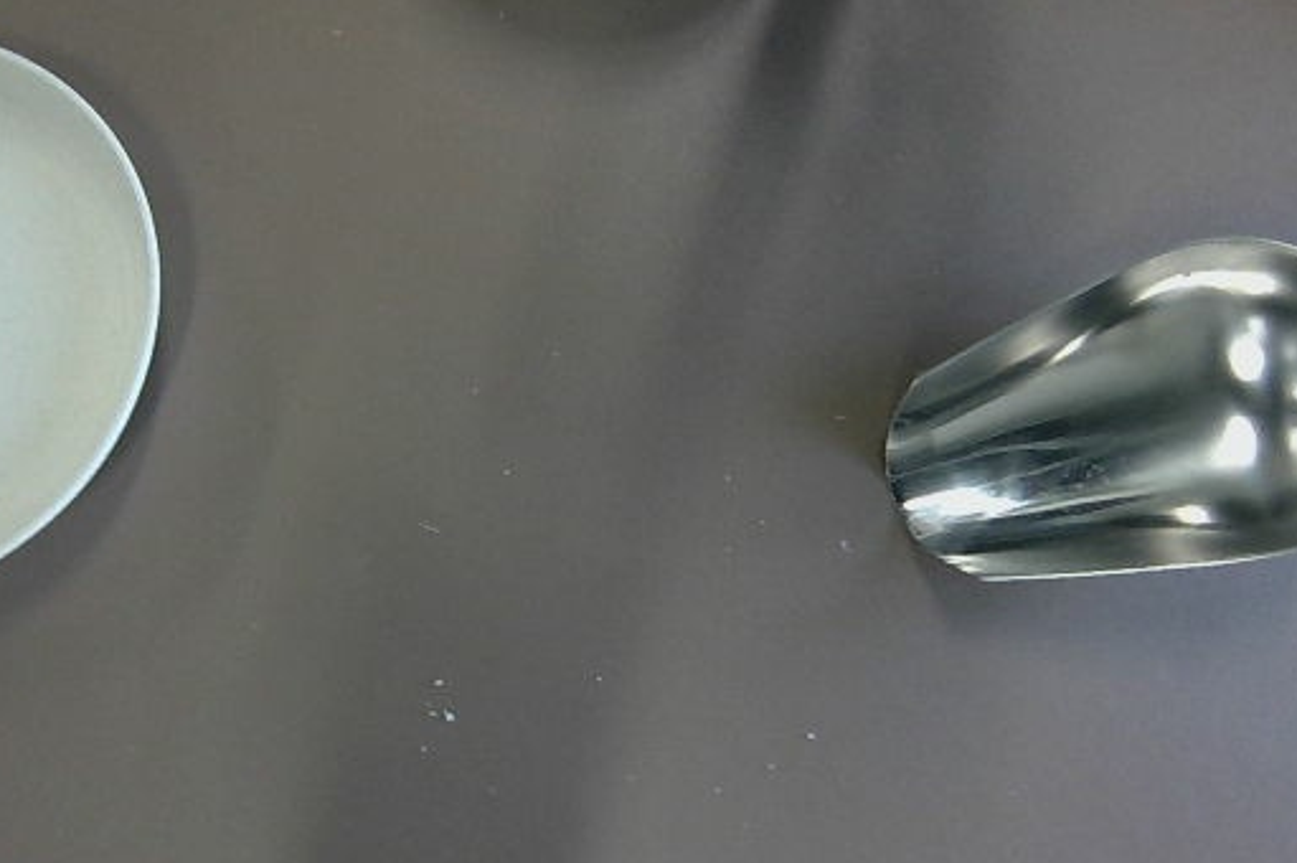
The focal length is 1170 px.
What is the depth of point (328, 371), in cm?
41.4
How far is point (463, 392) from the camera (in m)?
0.409
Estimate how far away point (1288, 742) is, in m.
0.373
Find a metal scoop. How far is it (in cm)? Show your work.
Pixel: (1158, 422)
Edges: (1110, 278), (1137, 568)
Apparent span = √((1137 − 1110)² + (568 − 278)²) = 291 px
Actual span ≈ 9.1 cm
Distance from the camera = focal length × actual span / apparent span = 1170 × 9.1 / 291 = 36.6 cm
